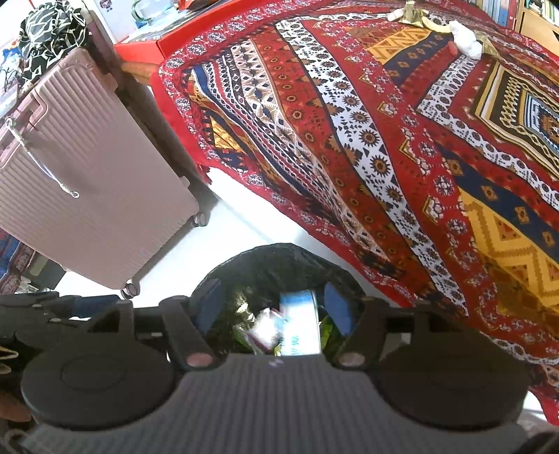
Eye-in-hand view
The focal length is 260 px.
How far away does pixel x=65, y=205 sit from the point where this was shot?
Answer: Measured from the camera, pixel x=65, y=205 is 53.2 cm away.
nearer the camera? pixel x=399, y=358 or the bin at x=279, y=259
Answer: For pixel x=399, y=358 versus the bin at x=279, y=259, closer to the camera is pixel x=399, y=358.
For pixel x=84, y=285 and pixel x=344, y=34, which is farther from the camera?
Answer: As for pixel x=84, y=285 and pixel x=344, y=34, the farther away is pixel x=84, y=285.
